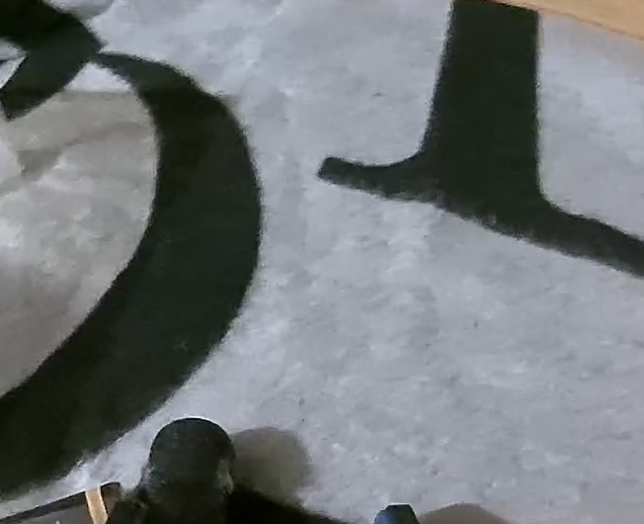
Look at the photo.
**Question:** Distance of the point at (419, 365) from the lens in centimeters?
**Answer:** 15.5 cm.

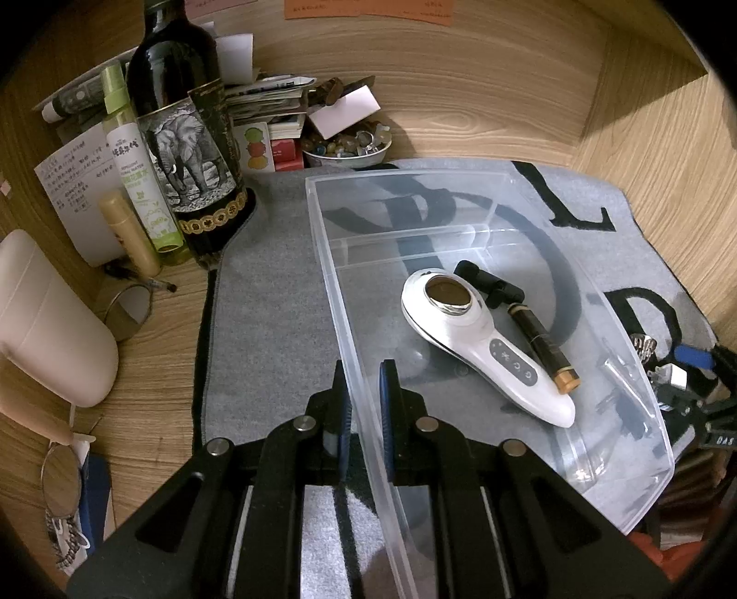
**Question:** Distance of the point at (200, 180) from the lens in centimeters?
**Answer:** 16.4 cm.

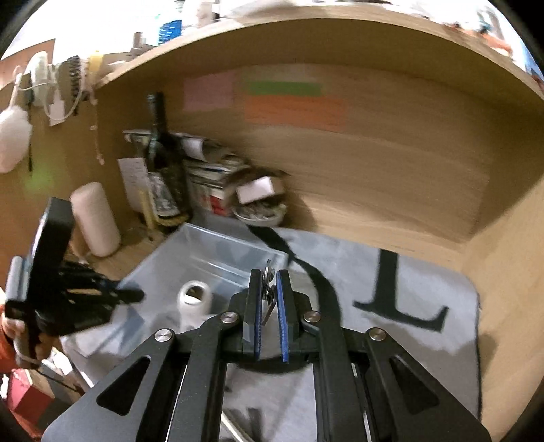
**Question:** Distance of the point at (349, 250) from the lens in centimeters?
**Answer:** 36.8 cm.

